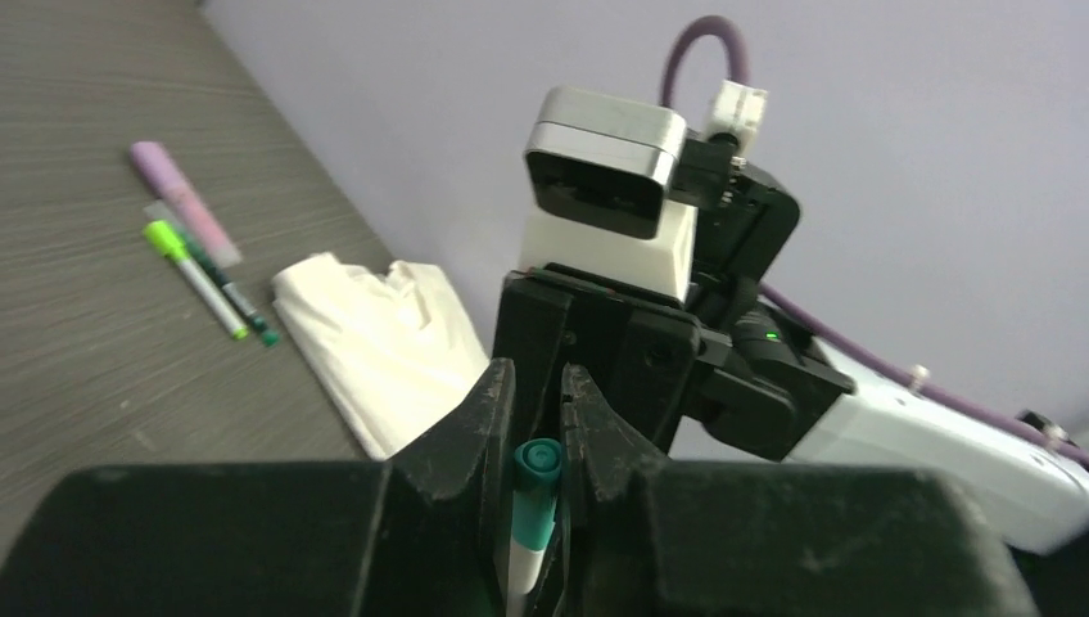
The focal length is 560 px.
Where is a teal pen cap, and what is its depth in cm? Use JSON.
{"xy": [538, 455], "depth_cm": 12.3}
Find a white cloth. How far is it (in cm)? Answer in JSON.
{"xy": [379, 328], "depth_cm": 51.9}
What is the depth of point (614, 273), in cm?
19.0
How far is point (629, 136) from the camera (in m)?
0.150
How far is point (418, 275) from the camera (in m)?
0.634
